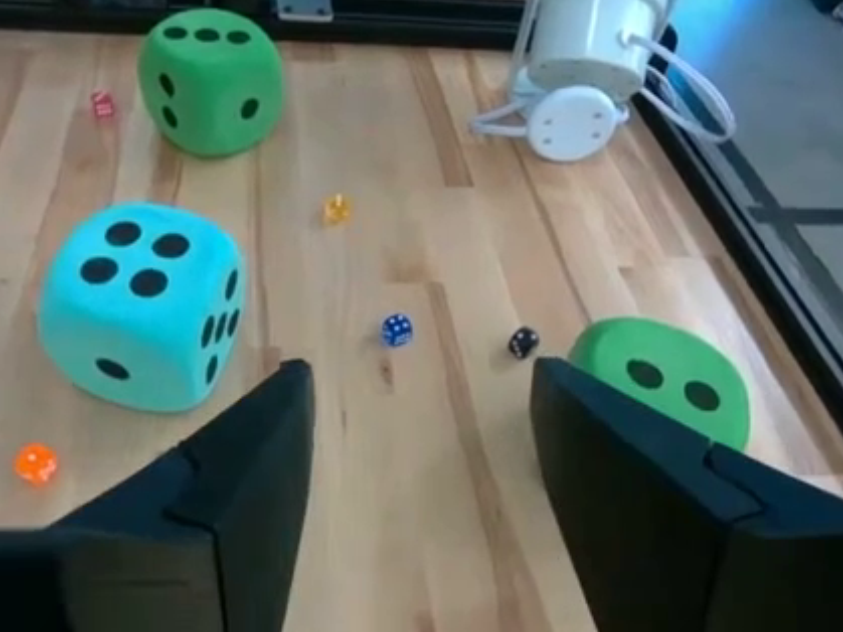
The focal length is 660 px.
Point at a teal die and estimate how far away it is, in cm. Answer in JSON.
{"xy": [143, 282], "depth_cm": 30.7}
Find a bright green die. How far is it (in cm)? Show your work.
Pixel: (210, 71)
Endpoints: (211, 9), (211, 155)
Apparent span = 155 − 9 = 146 px
Real span ≈ 10.5 cm
Depth = focal length × real span / apparent span = 660 × 10.5 / 146 = 47.5 cm
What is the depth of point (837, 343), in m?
0.423
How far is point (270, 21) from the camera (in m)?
0.596
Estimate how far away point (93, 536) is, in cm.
4.0
